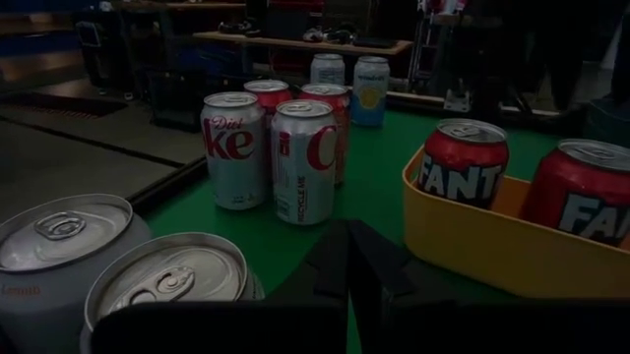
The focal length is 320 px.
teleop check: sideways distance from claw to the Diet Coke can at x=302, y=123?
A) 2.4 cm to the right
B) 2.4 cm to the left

B)

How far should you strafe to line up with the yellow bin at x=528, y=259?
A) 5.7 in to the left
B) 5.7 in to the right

B)

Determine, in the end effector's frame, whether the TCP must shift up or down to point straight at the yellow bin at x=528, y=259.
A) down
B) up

A)

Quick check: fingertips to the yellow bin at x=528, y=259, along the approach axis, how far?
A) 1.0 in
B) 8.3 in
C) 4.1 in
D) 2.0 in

C)

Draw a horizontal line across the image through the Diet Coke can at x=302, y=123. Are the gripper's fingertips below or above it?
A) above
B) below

B)

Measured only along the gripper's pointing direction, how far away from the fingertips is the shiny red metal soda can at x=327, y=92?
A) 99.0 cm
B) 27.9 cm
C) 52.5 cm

B)

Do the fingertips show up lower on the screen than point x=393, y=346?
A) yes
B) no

B)

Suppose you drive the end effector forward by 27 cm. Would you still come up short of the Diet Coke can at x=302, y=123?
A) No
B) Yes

A)

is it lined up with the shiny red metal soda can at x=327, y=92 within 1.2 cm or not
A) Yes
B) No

B)

